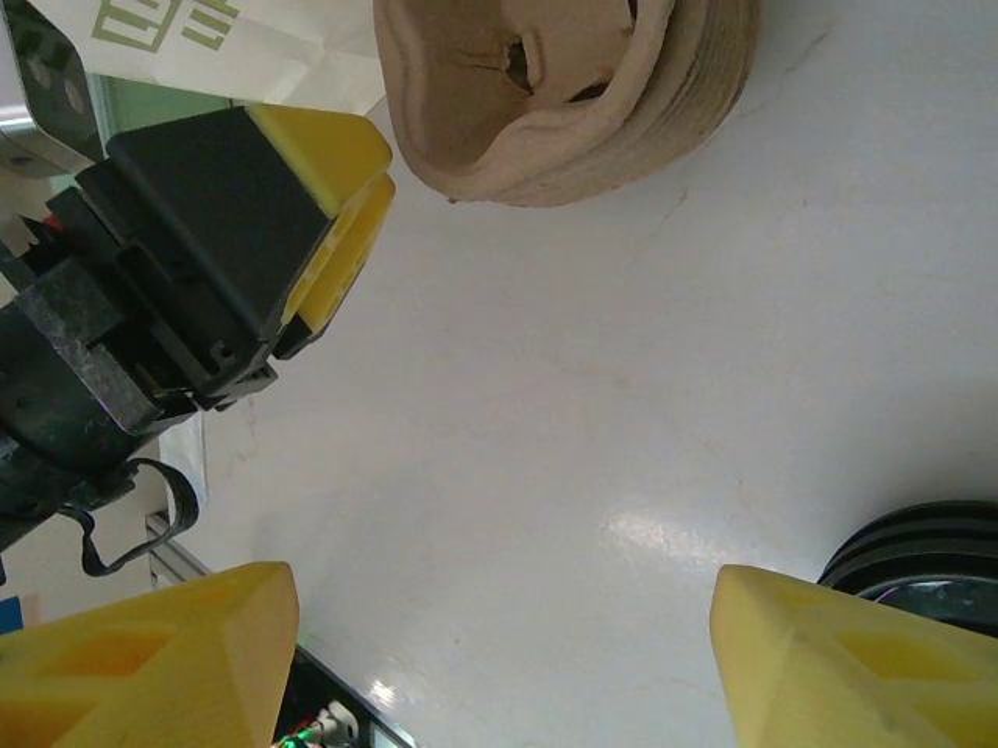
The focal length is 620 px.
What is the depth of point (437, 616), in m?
0.371
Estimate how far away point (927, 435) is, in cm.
19.1
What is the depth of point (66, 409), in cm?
15.4
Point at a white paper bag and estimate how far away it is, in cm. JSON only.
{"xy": [300, 53], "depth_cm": 27.5}
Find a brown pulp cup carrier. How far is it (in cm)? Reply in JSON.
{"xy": [649, 70], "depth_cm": 14.2}
